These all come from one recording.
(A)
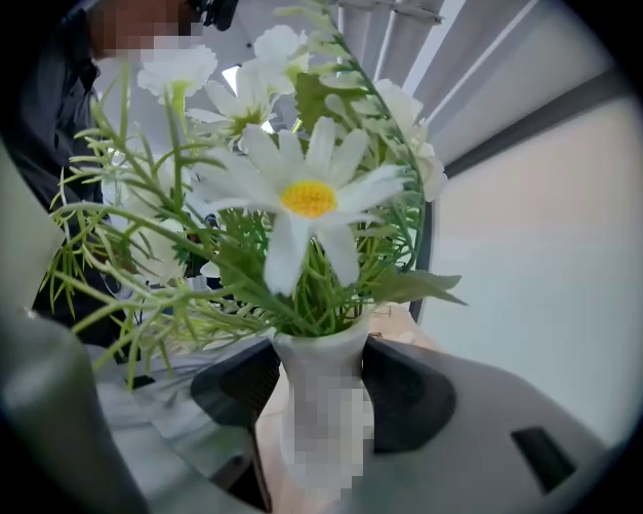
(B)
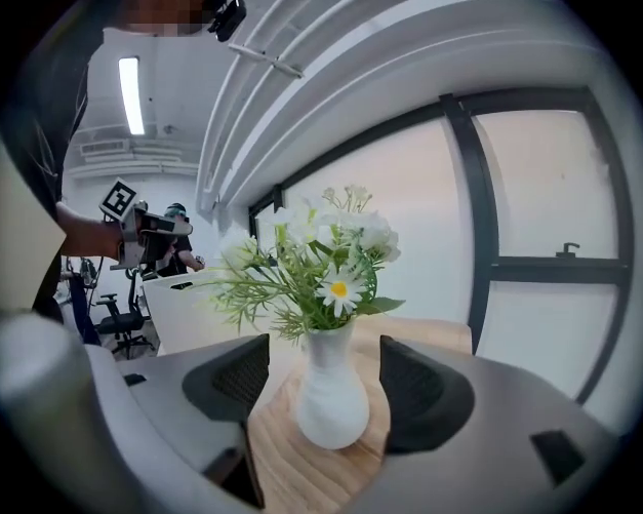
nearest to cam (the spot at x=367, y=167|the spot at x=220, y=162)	the spot at x=367, y=167
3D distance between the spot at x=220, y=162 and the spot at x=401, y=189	1640 millimeters
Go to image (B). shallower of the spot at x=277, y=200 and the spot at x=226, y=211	the spot at x=277, y=200
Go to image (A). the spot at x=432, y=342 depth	567 millimeters
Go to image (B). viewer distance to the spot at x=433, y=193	680 millimeters
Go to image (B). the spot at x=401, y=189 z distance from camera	800 millimeters
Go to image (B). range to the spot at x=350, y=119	739 millimeters
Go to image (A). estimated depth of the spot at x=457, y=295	795 millimeters
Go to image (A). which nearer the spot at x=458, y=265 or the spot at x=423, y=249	the spot at x=458, y=265
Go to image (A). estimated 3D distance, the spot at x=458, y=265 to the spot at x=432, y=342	574 millimeters
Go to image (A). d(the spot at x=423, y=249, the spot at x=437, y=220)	260 millimeters
